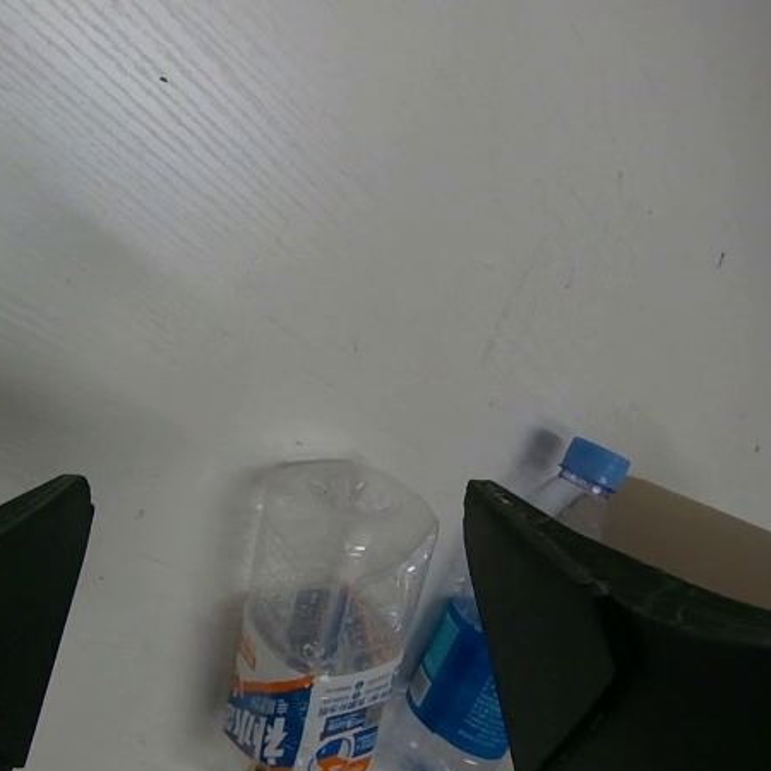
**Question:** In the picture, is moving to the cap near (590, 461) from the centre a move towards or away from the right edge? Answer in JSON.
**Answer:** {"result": "towards"}

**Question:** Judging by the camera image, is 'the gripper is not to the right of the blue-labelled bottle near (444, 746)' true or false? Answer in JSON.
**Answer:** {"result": "true"}

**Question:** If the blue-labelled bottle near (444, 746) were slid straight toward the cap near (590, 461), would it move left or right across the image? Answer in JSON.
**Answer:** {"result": "right"}

